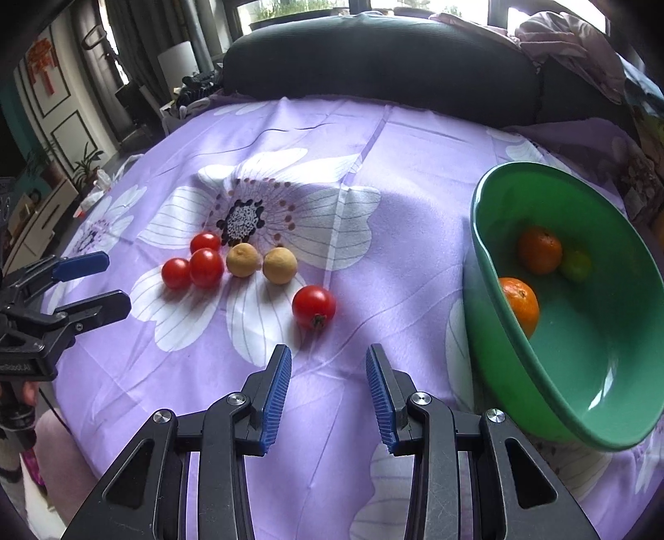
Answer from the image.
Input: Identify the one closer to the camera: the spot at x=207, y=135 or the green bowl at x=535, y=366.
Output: The spot at x=207, y=135 and the green bowl at x=535, y=366 differ in depth, and the closer of them is the green bowl at x=535, y=366.
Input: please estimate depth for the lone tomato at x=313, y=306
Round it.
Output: The depth of the lone tomato at x=313, y=306 is 0.15 meters.
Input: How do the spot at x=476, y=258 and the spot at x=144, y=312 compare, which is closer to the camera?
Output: In the depth comparison of the spot at x=476, y=258 and the spot at x=144, y=312, the closer one is the spot at x=476, y=258.
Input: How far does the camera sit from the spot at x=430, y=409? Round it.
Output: The estimated depth of the spot at x=430, y=409 from the camera is 0.07 meters.
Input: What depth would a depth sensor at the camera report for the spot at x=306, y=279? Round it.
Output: The distance between the lens and the spot at x=306, y=279 is 0.19 meters.
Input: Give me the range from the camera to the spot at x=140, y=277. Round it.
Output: The camera depth at the spot at x=140, y=277 is 0.19 meters.
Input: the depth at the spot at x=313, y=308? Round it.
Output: The spot at x=313, y=308 sits 0.15 meters from the camera.
